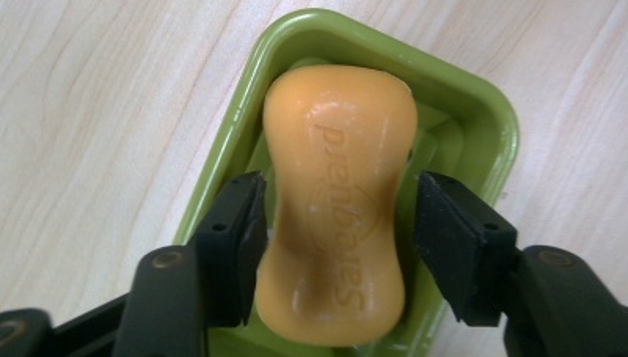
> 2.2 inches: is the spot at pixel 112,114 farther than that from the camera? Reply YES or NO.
YES
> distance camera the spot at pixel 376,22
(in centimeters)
About 14.1 centimeters.
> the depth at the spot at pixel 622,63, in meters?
Close to 0.148 meters.
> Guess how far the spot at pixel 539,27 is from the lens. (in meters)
Close to 0.145 meters.
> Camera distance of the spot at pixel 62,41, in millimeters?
Its depth is about 133 millimeters.
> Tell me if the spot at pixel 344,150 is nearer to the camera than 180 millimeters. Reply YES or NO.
YES
